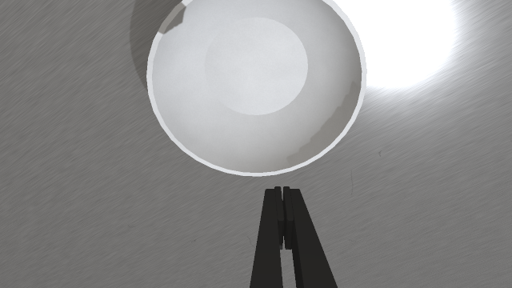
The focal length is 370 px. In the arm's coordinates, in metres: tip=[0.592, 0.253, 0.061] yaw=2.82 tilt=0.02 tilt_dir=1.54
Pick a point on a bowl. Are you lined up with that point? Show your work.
Bowl: pixel (256, 82)
Spot straight below the gripper: (265, 59)
Offset right in the picture ≈ -0.005 m
Offset up in the picture ≈ -0.015 m
Picture right, in the arm's axes = (cos(yaw), sin(yaw)) = (cos(2.82), sin(2.82)) = (-0.949, 0.316)
Picture up, in the arm's axes = (-sin(yaw), cos(yaw)) = (-0.316, -0.949)
Move = offset right × picture right + offset up × picture up = -0.005 × (-0.949, 0.316) + (-0.015) × (-0.316, -0.949) = (0.009, 0.013) m
Goal = tip + move = (0.592, 0.253) + (0.009, 0.013) = (0.601, 0.266) m
Length of the move = √(0.009² + 0.013²) = 0.016 m
Lined up (within 0.02 m)? 0.016 < 0.02, so yes
